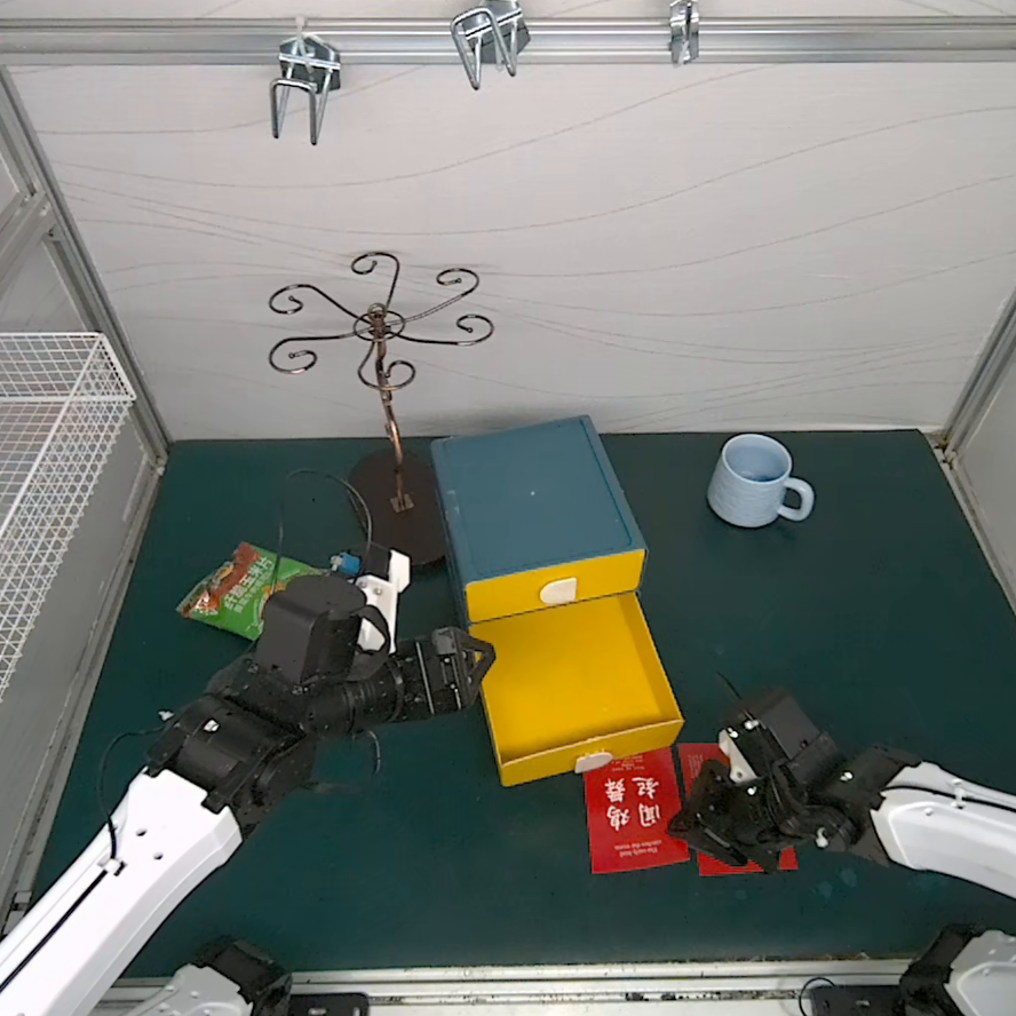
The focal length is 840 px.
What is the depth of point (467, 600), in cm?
82.5
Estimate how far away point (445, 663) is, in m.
0.67
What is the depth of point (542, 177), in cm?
94.7
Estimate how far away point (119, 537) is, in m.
1.18
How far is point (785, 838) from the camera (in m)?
0.73
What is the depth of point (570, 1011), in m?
0.77
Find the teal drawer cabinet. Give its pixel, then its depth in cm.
(541, 497), 87.9 cm
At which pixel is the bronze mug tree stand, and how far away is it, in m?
(385, 487), 1.081 m
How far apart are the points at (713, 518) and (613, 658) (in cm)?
32.9
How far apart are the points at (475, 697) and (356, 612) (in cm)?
14.8
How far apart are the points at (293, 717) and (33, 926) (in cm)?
17.9
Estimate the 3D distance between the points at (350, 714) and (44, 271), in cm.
72.1
